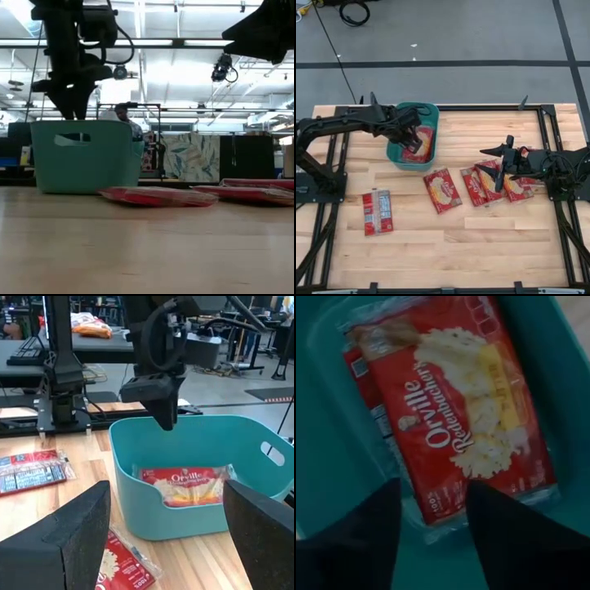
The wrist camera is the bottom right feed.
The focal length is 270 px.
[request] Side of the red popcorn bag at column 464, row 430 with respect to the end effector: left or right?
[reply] Easy: right.
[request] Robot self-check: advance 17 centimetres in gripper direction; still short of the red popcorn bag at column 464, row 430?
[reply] no
